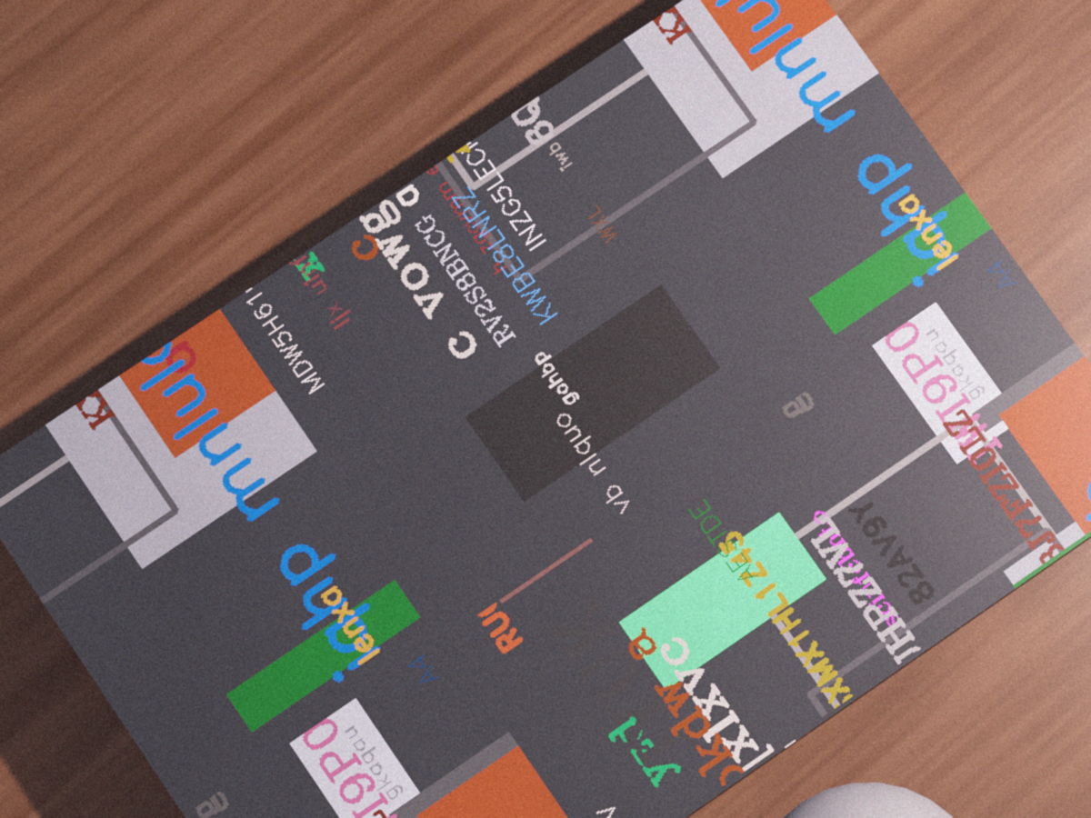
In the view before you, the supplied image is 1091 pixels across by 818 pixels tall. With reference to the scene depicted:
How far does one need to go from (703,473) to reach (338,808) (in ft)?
0.390

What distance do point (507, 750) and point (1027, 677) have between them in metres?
0.134

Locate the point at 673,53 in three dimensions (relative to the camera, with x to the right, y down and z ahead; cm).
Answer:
(3.2, -8.8, 82.4)

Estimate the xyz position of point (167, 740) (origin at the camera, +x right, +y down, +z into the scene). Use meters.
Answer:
(-0.090, 0.079, 0.795)

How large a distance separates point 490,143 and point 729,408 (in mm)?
88

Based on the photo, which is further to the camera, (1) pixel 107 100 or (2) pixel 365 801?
(1) pixel 107 100

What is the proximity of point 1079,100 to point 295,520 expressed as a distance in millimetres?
229

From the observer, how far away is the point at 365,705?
79.7 cm

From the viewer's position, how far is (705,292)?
81.4cm

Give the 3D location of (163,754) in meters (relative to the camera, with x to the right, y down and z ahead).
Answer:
(-0.091, 0.083, 0.795)

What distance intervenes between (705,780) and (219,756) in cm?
11.6

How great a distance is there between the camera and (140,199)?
0.847 meters

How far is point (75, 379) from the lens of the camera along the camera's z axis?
840 mm

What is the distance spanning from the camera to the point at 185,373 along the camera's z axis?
0.810 metres

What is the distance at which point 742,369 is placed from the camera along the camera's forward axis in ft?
2.659

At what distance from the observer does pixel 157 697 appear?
797 millimetres

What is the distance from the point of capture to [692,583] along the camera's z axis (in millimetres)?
802

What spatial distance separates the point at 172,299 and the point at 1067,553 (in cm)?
23.3

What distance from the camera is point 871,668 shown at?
2.619ft
